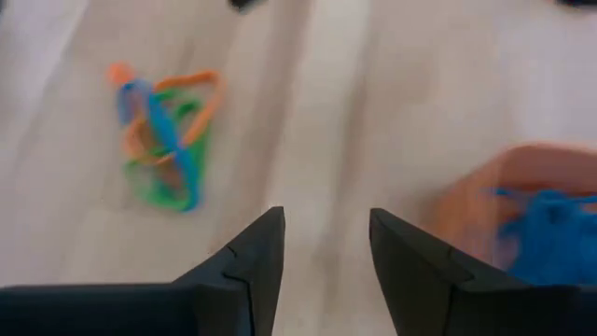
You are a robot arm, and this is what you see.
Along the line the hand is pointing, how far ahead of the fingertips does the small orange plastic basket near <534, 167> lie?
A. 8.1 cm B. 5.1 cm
B. 5.1 cm
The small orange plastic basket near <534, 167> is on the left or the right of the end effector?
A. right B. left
A. right
